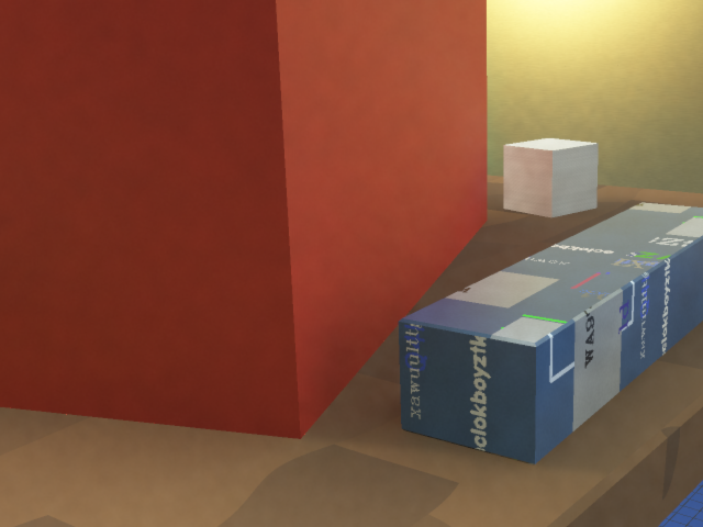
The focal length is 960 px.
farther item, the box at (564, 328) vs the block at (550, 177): the block
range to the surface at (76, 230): 28.1 cm
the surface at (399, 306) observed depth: 37.3 cm
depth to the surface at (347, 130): 30.4 cm
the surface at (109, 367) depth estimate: 29.0 cm
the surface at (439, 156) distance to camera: 42.9 cm
